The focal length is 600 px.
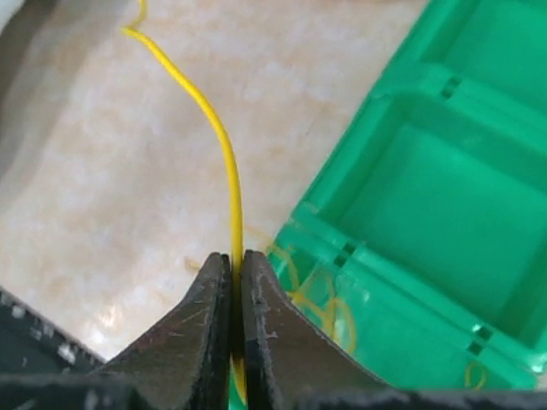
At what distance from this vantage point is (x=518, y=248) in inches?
16.18

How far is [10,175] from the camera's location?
531mm

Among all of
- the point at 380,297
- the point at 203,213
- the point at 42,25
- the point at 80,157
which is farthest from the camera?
the point at 42,25

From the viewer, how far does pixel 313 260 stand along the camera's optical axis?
0.383 meters

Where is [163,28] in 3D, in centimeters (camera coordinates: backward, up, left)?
(-52.0, 15.8, 9.8)

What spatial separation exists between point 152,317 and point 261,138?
0.166 metres

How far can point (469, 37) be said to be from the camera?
0.447 meters

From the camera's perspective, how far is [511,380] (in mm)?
326

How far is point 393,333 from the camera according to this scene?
1.311 ft

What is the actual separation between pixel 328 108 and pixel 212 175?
10.7 centimetres

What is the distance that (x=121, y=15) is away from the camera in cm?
53.4

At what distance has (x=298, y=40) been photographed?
485 mm

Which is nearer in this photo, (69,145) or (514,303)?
(514,303)

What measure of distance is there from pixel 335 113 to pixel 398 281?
6.44 inches

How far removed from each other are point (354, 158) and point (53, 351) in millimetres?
291

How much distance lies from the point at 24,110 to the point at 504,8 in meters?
0.420

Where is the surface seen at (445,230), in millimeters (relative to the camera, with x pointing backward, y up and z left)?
(-425, -17, -121)

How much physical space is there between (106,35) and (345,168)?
271 millimetres

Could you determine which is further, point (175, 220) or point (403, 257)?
point (175, 220)

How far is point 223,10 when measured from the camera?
508 mm

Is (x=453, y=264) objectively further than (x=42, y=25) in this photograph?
No

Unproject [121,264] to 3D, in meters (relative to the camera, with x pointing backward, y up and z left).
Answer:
(-0.487, -0.049, 0.124)

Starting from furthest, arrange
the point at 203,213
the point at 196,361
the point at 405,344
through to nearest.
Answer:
the point at 203,213
the point at 405,344
the point at 196,361
